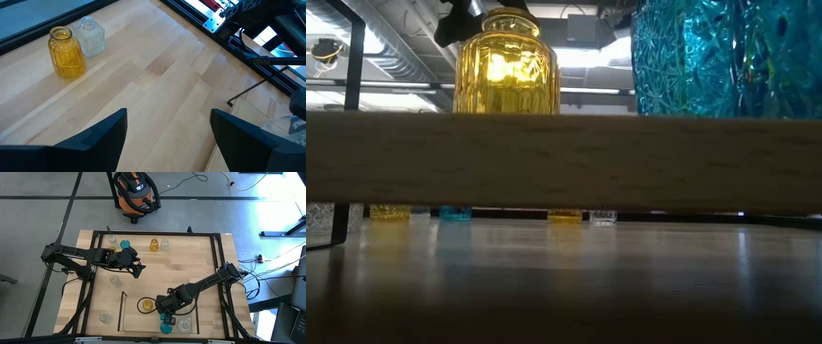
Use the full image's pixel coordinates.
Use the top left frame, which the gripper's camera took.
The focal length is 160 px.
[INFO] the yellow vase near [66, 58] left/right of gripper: left
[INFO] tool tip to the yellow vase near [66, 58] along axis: 21.1 centimeters
